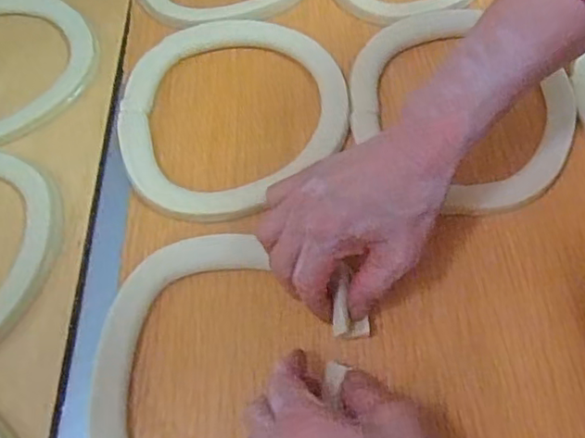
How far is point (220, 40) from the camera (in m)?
0.458
